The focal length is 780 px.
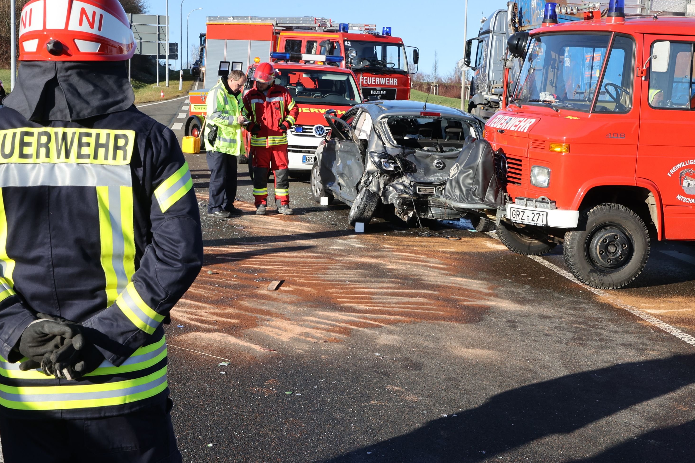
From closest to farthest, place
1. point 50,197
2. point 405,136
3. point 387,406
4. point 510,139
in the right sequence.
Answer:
point 50,197 → point 387,406 → point 510,139 → point 405,136

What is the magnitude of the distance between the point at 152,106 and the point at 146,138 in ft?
112

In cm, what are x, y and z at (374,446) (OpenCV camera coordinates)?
(14, 110, 402)

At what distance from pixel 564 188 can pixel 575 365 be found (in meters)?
2.27

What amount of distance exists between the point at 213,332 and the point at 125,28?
376cm

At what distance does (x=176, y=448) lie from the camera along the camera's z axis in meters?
2.20

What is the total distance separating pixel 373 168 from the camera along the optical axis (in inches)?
374

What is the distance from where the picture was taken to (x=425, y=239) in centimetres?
964

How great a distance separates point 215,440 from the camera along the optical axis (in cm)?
404

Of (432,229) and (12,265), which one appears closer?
(12,265)

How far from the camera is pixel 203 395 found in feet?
15.2

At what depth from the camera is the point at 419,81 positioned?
213ft

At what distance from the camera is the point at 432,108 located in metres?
10.2

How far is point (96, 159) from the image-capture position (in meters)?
2.08

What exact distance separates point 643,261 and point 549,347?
2.25 metres

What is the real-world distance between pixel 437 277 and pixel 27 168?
230 inches

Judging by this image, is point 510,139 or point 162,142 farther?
point 510,139

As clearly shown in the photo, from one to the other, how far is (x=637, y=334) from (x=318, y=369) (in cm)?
265

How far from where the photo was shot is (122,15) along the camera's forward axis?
226 centimetres

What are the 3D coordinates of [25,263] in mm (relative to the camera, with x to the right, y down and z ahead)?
(-870, 87, 2129)

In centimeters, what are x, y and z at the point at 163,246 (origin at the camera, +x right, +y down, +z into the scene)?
(-50, 4, 213)

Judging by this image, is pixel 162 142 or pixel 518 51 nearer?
pixel 162 142

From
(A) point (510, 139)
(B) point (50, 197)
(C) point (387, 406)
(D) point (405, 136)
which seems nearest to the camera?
(B) point (50, 197)
